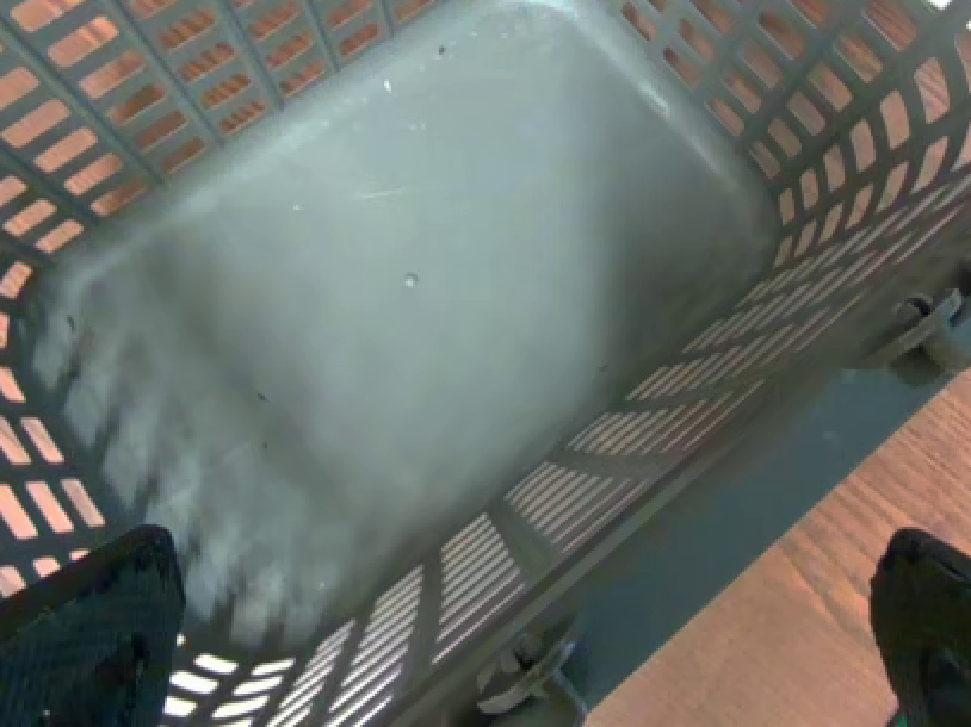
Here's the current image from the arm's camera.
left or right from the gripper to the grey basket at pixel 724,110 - right
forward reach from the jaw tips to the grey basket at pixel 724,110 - 342 millimetres
